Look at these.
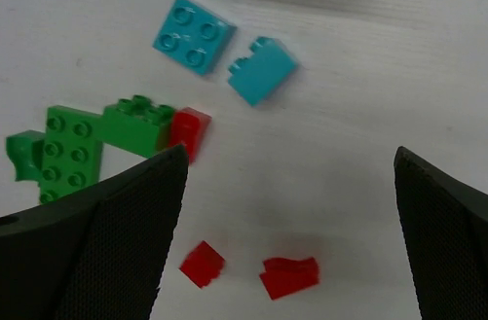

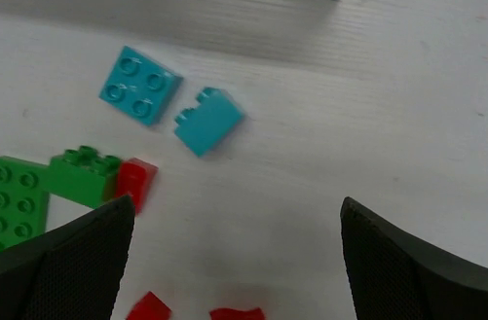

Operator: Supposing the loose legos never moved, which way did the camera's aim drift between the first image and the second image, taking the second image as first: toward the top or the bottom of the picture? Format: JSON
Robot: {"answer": "the bottom"}
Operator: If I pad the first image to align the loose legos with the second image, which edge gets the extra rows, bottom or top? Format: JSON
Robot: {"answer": "top"}
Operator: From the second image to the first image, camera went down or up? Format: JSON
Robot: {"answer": "down"}
